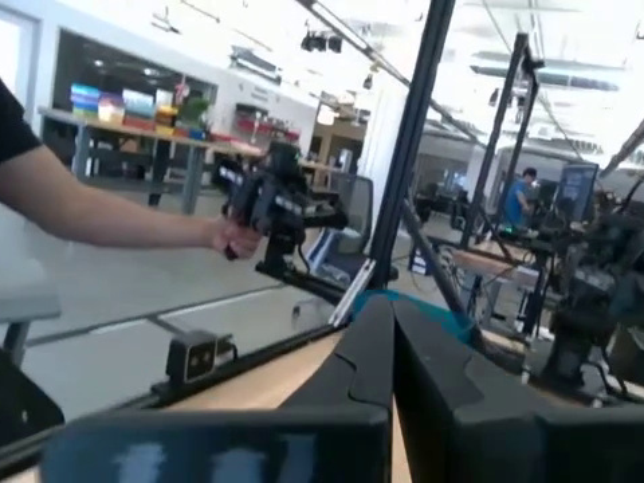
Find the depth of point 373,362. Measure in feet. Tell me briefly.
0.2 ft.
What's the as-the-crow-flies distance from point 247,273 to point 197,314 (feet)? Tell me briefly.
approx 3.4 ft
What is the distance between the camera and point 197,314 (feet)? Tell me briefly.
Roughly 8.6 ft from the viewpoint.
Would point 256,328 be farther from the viewpoint than point 495,277? True or false?
true
What depth would a depth sensor at the camera report for point 621,22 (feet)? Tell me briefly.
Roughly 11.5 ft from the viewpoint.
Give me the depth of point 247,273. Measure in feet. Answer in a sentence.
I'd say 12.0 ft.
Is point 173,164 more than 8.6 ft from where the picture was taken? True or false?
true
